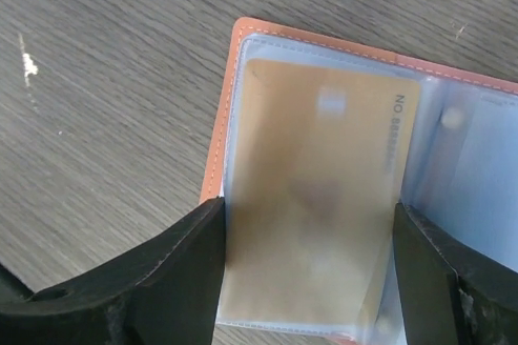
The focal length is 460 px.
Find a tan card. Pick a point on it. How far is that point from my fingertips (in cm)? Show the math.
Where the fingertips would meet: pixel (307, 214), depth ≈ 14.9 cm
Tan card: pixel (320, 187), depth ≈ 14.5 cm
Ahead = object depth - fingertip depth = 14.5 - 14.9 = -0.4 cm
Right of the fingertips ≈ 0.4 cm
Down from the fingertips ≈ -0.9 cm
Total distance = sqrt(ahead^2 + right^2 + down^2) = sqrt((-0.4)^2 + 0.4^2 + (-0.9)^2) = 1.1 cm
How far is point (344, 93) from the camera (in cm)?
14.1
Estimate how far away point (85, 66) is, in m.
0.194
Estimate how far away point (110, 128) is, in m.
0.193
